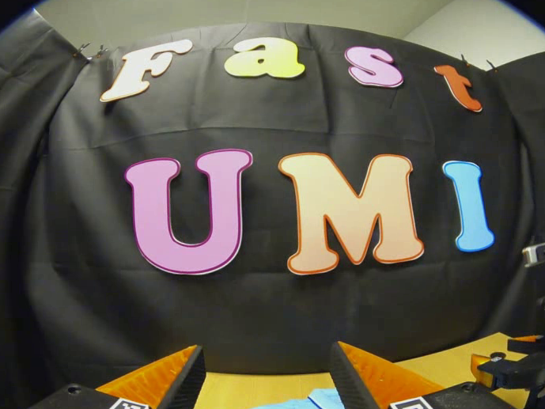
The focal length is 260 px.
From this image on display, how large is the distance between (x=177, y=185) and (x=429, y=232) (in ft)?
1.77

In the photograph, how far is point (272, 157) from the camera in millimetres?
492

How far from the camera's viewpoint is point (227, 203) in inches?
18.43

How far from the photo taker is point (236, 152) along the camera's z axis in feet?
1.59

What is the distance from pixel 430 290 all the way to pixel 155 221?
0.62 m

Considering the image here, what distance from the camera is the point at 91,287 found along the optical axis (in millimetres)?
434

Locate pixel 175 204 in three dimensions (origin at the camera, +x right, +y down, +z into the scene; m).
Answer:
(-0.191, -0.004, 0.474)

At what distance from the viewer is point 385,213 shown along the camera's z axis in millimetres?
475

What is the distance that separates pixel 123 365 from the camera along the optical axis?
1.352 feet

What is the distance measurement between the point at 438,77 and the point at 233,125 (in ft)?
2.00

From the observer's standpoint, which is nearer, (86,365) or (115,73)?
(86,365)

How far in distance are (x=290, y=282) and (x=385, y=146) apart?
38.2 centimetres

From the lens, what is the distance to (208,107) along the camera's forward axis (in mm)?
511

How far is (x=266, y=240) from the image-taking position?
47.1 cm

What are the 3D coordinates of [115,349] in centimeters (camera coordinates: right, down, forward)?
(-37.6, 37.0, 41.8)

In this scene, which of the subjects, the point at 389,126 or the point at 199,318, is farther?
the point at 389,126

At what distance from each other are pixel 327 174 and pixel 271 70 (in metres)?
0.32

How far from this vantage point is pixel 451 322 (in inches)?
17.77

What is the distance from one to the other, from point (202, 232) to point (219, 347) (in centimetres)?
27.2

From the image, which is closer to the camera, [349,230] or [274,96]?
[349,230]

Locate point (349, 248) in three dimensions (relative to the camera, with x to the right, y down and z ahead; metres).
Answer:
(0.148, 0.092, 0.462)
